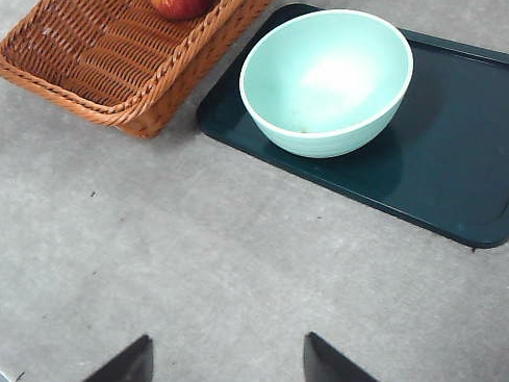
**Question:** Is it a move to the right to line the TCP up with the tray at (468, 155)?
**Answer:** Yes.

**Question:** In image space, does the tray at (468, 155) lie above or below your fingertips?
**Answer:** The tray at (468, 155) appears above the fingertips in the frame.

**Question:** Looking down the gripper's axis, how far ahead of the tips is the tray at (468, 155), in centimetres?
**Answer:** Looks like 23.2 centimetres.

